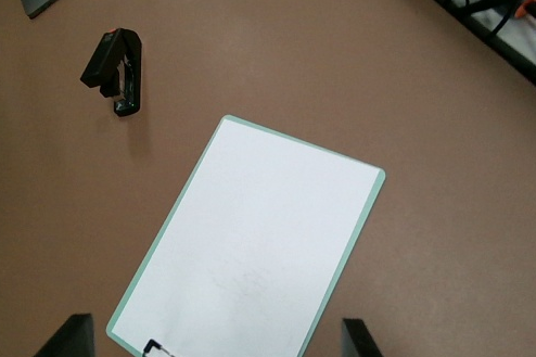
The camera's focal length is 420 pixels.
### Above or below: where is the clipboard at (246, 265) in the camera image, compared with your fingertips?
above

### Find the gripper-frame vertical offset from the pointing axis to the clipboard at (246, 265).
0.077 m down

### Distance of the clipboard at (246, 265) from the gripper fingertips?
0.309 m

